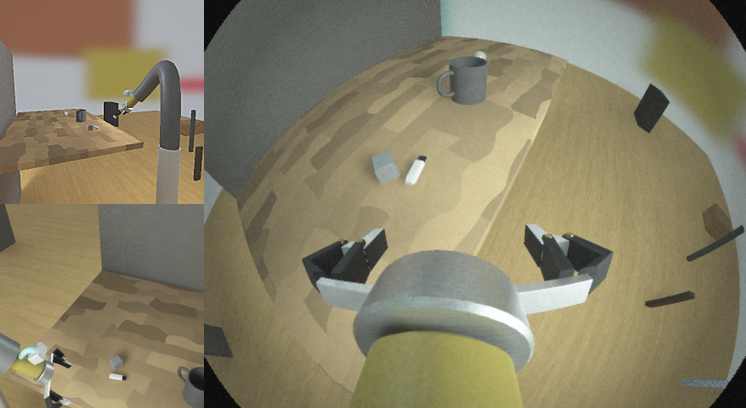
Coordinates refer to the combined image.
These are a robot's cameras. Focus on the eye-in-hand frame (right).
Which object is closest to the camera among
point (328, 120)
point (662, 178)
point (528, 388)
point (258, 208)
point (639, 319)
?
point (258, 208)

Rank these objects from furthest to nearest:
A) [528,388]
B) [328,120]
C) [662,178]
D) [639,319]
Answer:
[662,178] → [639,319] → [528,388] → [328,120]

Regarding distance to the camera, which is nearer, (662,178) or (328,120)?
(328,120)

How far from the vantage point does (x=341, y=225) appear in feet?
0.746

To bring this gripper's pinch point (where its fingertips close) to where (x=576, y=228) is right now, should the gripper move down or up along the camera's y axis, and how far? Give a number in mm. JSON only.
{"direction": "down", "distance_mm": 139}

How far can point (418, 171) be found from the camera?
263mm

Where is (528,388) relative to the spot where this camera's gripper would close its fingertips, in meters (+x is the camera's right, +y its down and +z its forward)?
(0.310, 0.991, 0.557)

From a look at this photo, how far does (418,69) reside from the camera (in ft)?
1.579

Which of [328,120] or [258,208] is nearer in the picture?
[258,208]

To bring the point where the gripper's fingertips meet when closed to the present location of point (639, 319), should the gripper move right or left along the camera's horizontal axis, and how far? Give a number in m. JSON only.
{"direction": "right", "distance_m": 1.178}

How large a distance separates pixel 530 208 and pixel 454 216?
1.087 meters

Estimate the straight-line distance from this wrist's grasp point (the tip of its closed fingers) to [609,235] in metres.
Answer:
1.446

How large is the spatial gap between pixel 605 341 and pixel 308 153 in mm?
1611

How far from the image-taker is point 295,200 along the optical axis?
0.245 m

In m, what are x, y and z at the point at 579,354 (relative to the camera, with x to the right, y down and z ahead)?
(0.614, 0.883, 0.776)

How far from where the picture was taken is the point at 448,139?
0.311 meters

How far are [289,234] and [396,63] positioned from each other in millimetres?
646

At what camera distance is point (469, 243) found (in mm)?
224

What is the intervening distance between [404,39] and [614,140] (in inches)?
86.33

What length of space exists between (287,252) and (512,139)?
0.429m

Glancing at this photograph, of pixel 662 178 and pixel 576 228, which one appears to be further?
pixel 662 178

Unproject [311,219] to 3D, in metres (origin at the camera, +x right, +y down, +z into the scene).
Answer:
(-0.260, 0.024, 0.229)

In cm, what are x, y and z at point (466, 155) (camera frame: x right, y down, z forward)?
(-1.4, -7.5, 29.2)

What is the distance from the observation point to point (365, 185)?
26.2 centimetres

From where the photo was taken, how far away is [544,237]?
0.350 feet

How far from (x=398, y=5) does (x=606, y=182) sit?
1851 mm

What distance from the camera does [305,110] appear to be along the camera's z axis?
1.328 feet
